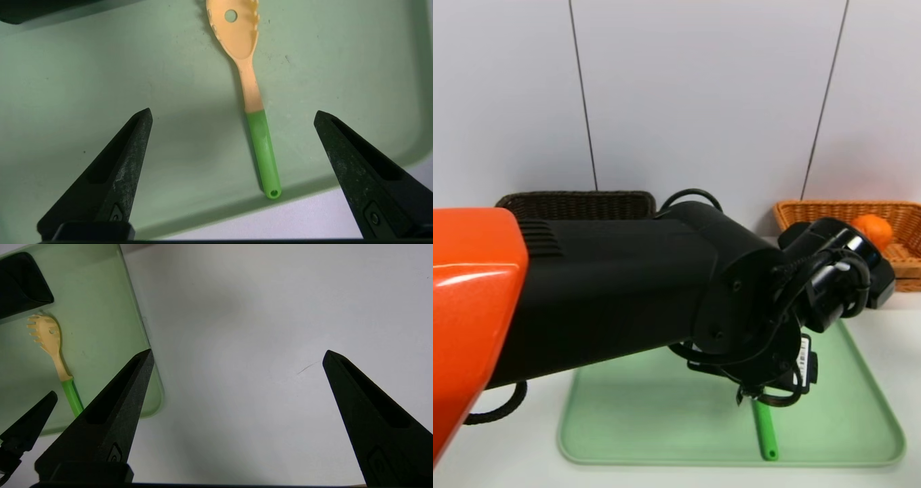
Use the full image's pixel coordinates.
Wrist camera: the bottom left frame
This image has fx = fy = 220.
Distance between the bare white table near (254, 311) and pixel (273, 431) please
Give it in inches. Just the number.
7
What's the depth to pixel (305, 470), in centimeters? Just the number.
33
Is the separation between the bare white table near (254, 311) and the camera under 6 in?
No.
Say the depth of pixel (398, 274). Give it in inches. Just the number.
10
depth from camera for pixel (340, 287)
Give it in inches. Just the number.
10
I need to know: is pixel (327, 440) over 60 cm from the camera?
No.
